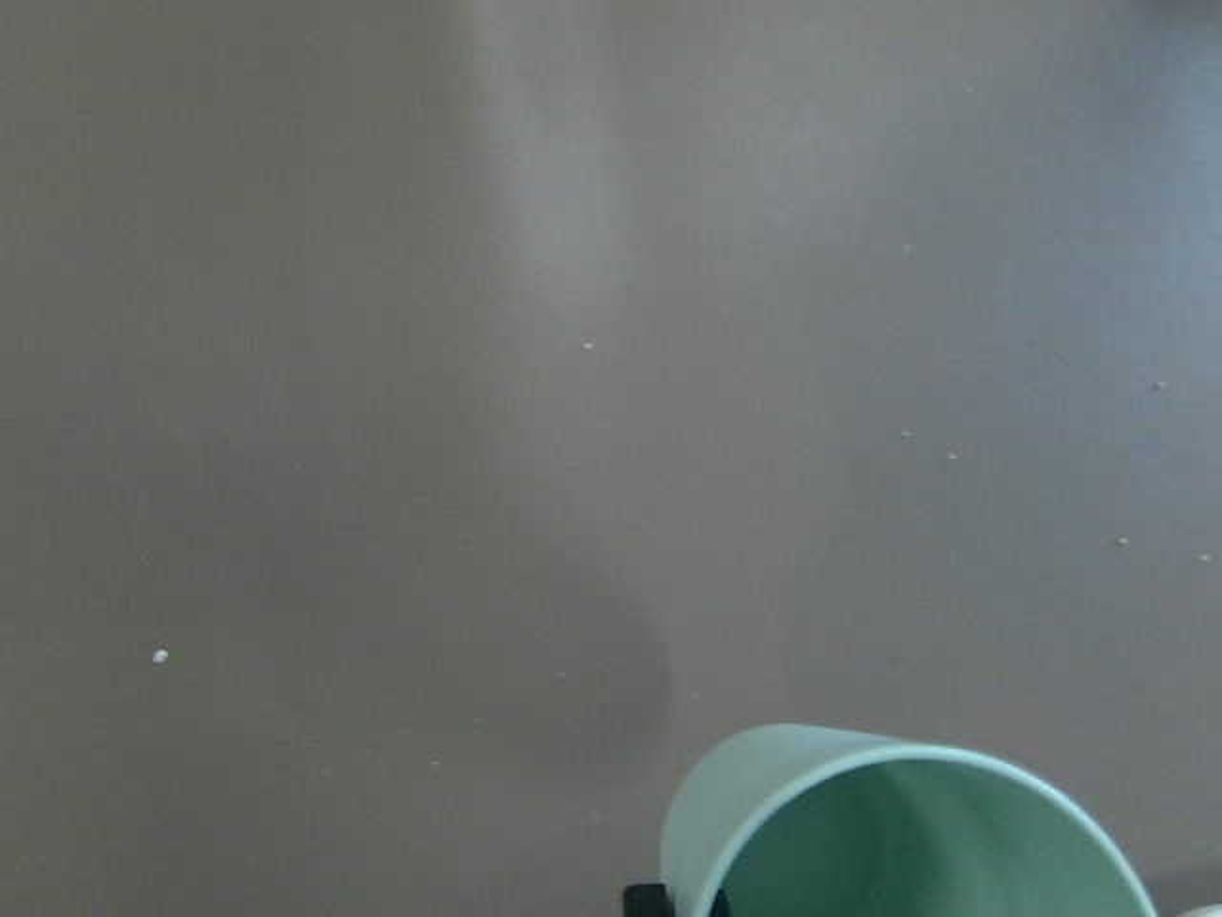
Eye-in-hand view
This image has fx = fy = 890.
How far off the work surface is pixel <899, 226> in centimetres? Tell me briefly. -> It's 0.0 cm up.
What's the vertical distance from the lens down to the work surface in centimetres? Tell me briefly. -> It's 26.6 cm up.
